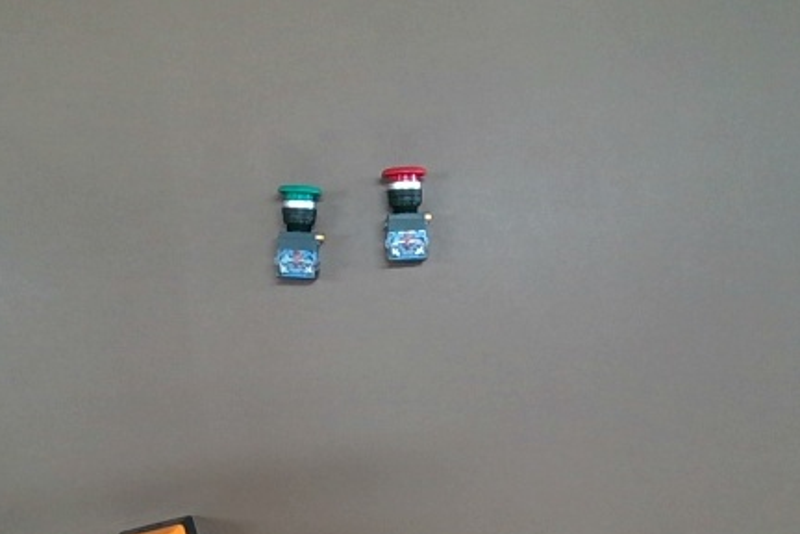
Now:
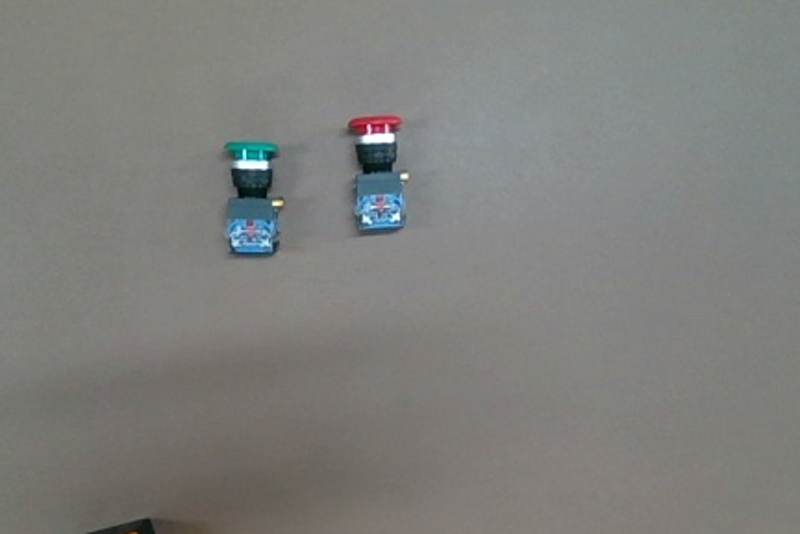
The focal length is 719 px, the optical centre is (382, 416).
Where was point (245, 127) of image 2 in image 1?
[295, 174]
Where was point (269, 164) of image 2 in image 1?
[314, 204]
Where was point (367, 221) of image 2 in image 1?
[396, 253]
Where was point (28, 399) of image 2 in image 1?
[92, 404]
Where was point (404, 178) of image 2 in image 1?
[428, 219]
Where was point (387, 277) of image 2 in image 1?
[411, 303]
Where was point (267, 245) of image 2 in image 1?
[310, 272]
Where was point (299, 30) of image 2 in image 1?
[343, 99]
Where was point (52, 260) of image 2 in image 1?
[124, 282]
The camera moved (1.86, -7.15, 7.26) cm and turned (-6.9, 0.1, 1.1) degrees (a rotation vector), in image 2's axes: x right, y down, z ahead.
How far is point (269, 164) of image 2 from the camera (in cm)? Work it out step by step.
Match in image 1: (314, 204)
Lens distortion: small
With the camera's turn undone = (314, 204) rotated by (6.9, -0.1, -1.1) degrees = (305, 107)
Shift in y = 107 - 164 = -57 px
Pixels from centre = 107 - 416 = -309 px
Depth = (focal length × move down - pixels from centre × move ahead) / shift = (719 × (-7.15) - (-309) × 7.26) / (-57) = (-5140.85 - (-2243.34)) / (-57) = -2897.51 / (-57) = 50.8 cm
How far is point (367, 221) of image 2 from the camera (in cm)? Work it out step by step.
Match in image 1: (396, 253)
Lens distortion: small
With the camera's turn undone = (396, 253) rotated by (6.9, -0.1, -1.1) degrees = (391, 159)
Shift in y = 159 - 221 = -62 px
Pixels from centre = 159 - 416 = -257 px
Depth = (focal length × move down - pixels from centre × move ahead) / shift = (719 × (-7.15) - (-257) × 7.26) / (-62) = (-5140.85 - (-1865.82)) / (-62) = -3275.03 / (-62) = 52.8 cm
